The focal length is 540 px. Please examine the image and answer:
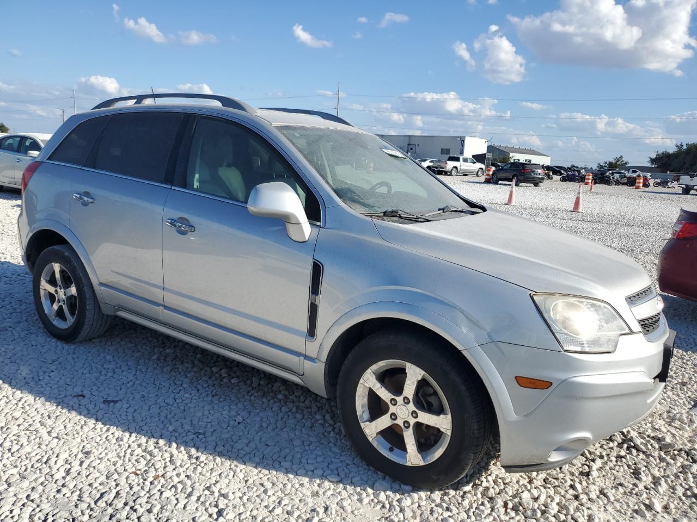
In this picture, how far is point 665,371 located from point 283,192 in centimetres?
207

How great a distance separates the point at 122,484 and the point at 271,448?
76 centimetres

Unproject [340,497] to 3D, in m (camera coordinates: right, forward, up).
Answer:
(-0.04, 2.55, -1.12)

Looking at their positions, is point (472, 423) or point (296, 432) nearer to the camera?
point (472, 423)

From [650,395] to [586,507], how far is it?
0.63 m

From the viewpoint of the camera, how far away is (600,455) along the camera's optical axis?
3020 millimetres

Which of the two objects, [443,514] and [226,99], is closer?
[443,514]

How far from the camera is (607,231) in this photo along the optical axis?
486 inches

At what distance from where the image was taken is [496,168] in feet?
125

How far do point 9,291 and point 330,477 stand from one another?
418 centimetres

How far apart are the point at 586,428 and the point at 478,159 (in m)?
69.0

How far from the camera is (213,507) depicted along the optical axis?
2430mm

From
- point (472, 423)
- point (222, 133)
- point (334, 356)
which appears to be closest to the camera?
point (472, 423)

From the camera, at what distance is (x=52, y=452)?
2.78m

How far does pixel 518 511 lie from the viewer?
2.54 meters

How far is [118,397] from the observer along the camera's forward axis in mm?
3395

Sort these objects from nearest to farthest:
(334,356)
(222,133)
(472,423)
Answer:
(472,423) → (334,356) → (222,133)

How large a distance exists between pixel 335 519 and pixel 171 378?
1.78 m

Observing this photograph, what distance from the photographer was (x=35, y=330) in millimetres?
4332

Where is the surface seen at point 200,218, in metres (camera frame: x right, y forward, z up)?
(-0.87, 3.16, 0.25)

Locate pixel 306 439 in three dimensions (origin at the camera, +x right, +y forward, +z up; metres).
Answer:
(-0.24, 3.04, -1.01)

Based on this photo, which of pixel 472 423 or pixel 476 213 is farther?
pixel 476 213

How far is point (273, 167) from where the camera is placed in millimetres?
3080
